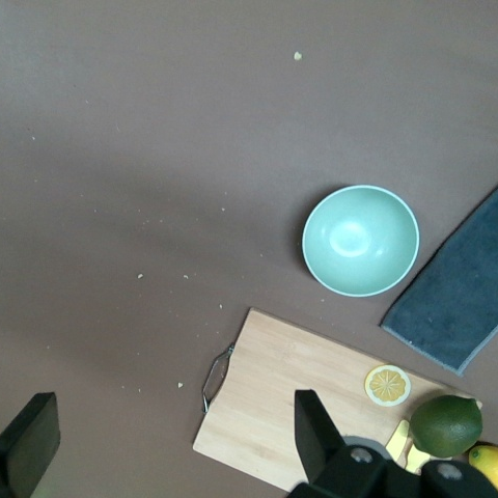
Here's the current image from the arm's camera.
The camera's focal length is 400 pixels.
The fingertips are 15.6 inches off the table.
